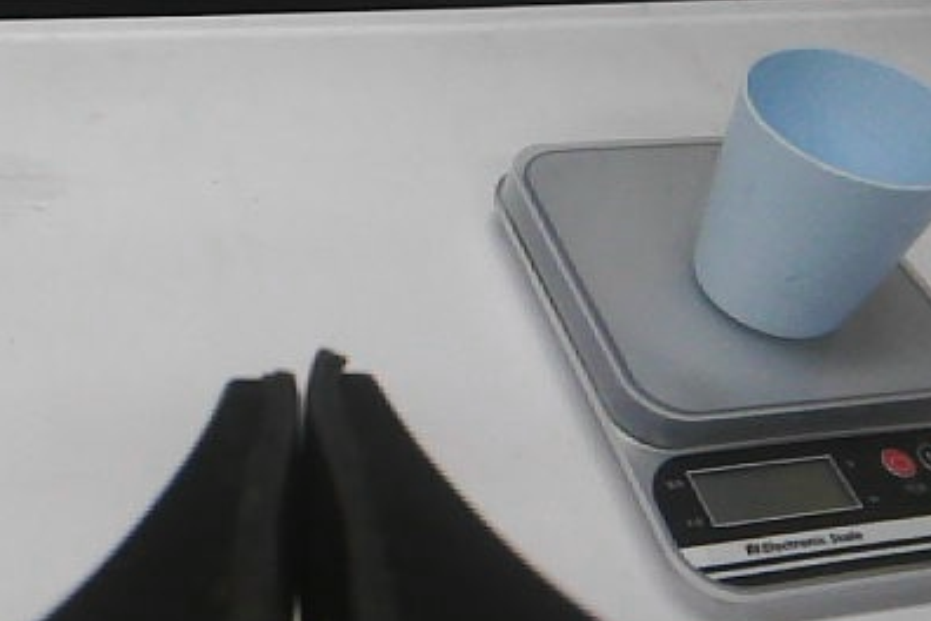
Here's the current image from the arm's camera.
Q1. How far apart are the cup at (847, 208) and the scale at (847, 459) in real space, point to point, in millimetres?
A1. 94 mm

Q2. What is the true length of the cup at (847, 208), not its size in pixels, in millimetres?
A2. 101 mm

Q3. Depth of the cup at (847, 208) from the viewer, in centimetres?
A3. 36.2 cm

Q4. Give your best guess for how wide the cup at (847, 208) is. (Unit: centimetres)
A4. 6.9 cm

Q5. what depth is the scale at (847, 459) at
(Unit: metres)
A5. 0.397 m

